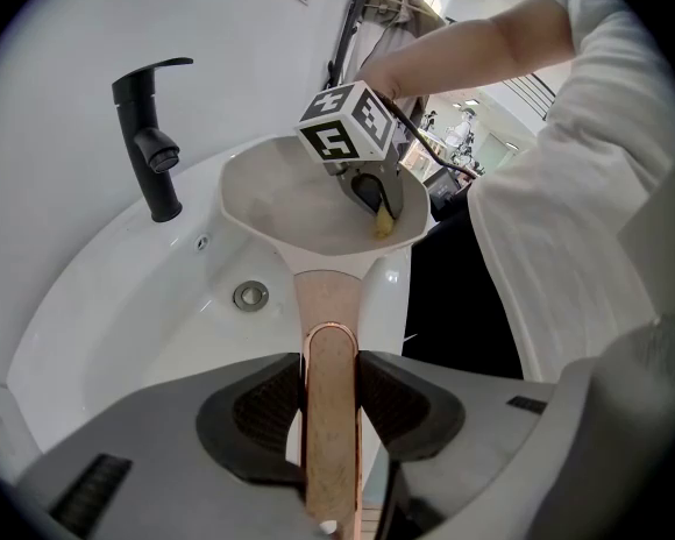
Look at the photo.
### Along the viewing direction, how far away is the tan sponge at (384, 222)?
~10.7 in

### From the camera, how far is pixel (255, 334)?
~9.8 in

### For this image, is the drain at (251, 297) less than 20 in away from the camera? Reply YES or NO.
YES

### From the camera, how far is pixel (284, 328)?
~10.5 in

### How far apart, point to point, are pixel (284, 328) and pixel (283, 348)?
~1.2 in

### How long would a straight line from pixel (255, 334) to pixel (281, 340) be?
~1.6 in

